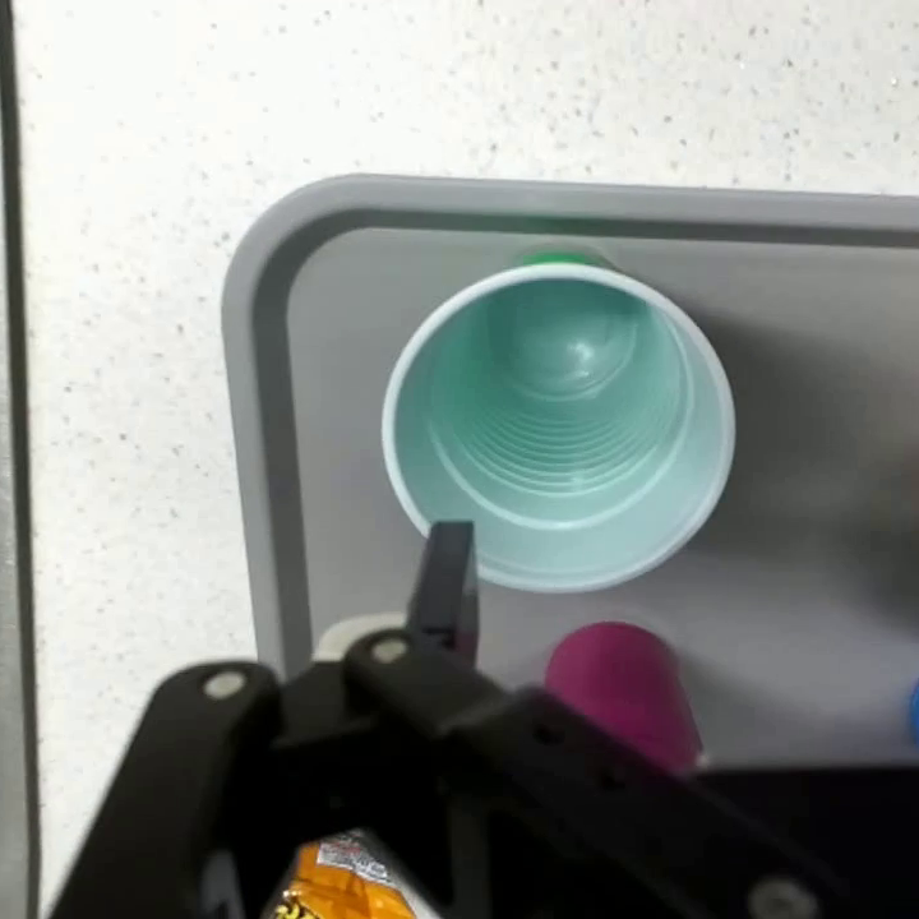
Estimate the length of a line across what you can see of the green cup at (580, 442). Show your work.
Real size ~ 9.3 cm
Edges: (422, 322), (696, 531)
Size in pixels = sqrt((696 - 422)**2 + (531 - 322)**2) = 345 px
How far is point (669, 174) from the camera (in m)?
0.336
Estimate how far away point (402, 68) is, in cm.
32.1
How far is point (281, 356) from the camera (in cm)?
35.7
